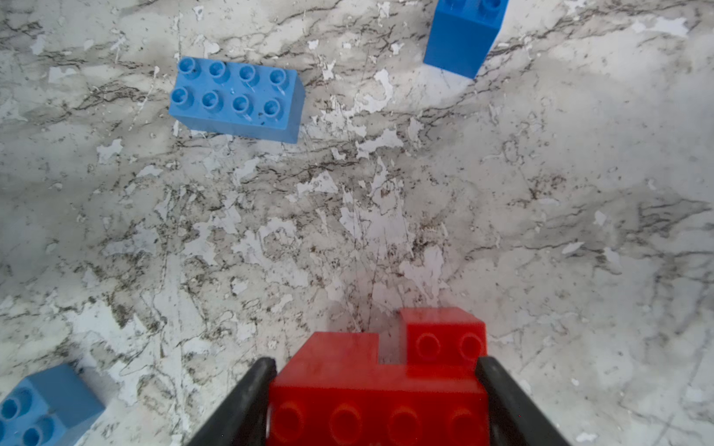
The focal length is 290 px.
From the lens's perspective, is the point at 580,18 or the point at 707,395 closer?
the point at 707,395

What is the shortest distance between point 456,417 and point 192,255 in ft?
0.491

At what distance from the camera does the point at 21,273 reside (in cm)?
16.9

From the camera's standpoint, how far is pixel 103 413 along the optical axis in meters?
0.158

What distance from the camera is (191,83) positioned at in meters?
0.155

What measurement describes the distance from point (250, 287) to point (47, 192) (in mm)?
129

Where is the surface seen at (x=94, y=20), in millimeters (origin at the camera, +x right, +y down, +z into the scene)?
(-164, -118, 185)

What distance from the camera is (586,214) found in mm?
154

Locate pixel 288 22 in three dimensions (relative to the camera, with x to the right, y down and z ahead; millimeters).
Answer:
(-42, -115, 178)

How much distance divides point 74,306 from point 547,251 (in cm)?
25.5

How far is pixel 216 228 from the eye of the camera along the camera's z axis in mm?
165

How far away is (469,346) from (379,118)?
11.9 cm

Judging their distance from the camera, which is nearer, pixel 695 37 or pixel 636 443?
pixel 636 443

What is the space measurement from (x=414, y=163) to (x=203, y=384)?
0.155 meters

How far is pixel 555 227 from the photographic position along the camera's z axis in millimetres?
154

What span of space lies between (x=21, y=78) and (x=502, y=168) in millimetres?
290

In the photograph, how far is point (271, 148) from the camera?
0.169 metres

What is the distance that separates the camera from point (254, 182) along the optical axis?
0.167 m

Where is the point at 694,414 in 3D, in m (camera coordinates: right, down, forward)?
(0.166, 0.088, 0.140)

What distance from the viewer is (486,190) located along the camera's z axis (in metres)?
0.159
